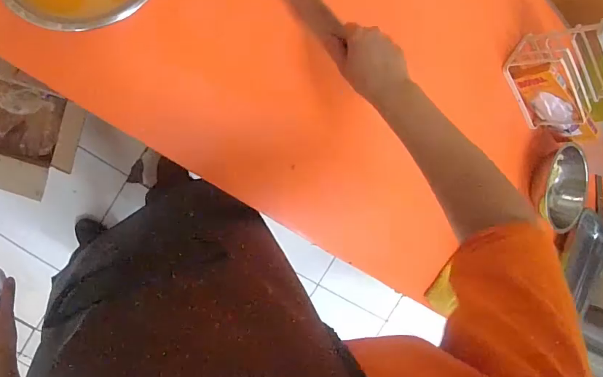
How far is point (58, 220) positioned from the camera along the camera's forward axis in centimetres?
128.9

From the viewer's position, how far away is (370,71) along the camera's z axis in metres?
0.536

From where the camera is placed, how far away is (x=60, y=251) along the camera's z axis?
52.18 inches

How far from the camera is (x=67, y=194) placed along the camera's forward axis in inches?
50.49

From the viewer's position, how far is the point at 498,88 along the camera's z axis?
0.845 m

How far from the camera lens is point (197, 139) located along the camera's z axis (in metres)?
0.603

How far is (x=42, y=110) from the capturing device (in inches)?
42.58

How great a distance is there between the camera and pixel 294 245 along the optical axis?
672mm

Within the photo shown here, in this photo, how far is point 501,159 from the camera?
902 millimetres
